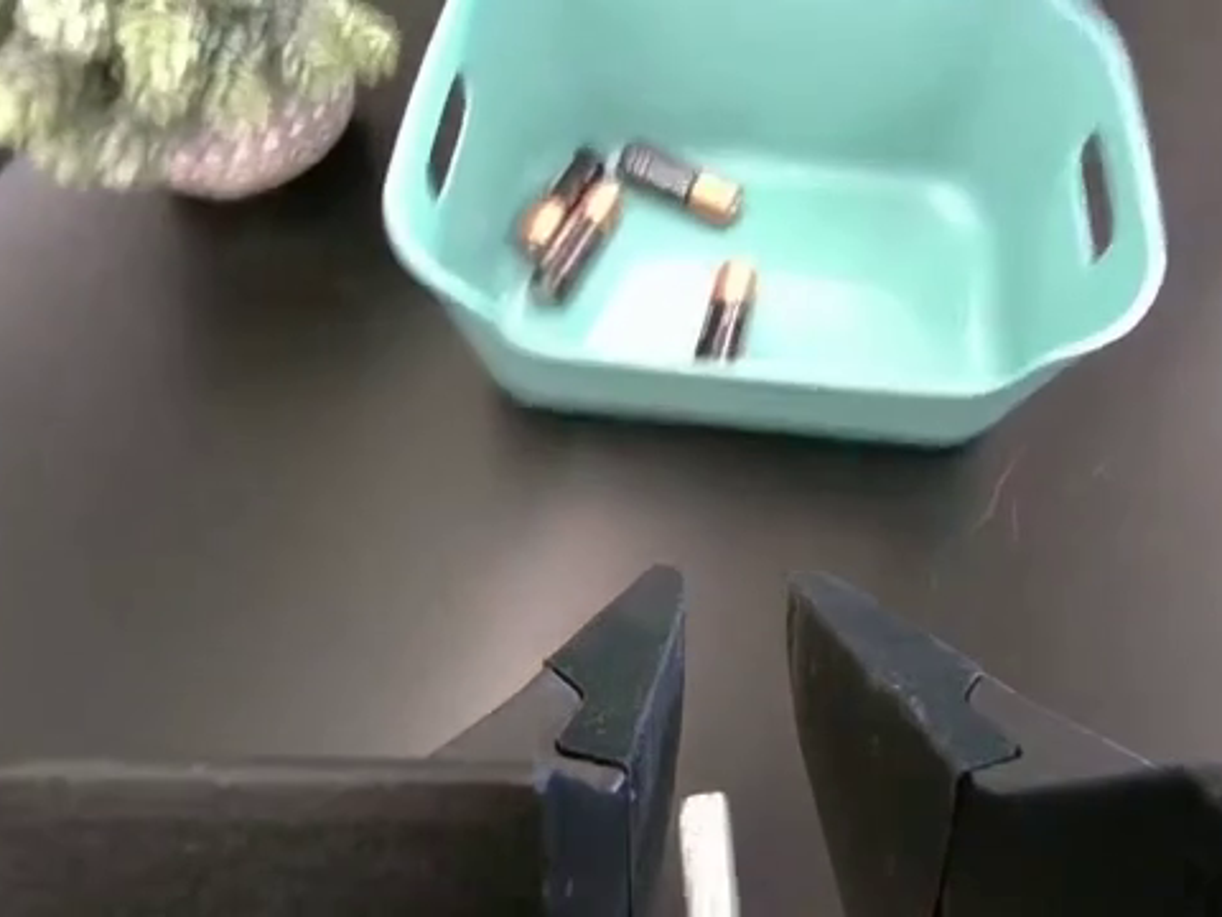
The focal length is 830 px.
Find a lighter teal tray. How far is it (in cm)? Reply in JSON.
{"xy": [899, 115], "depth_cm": 28.4}
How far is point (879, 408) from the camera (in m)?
0.23
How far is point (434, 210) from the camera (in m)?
0.24
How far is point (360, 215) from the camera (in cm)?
31.5
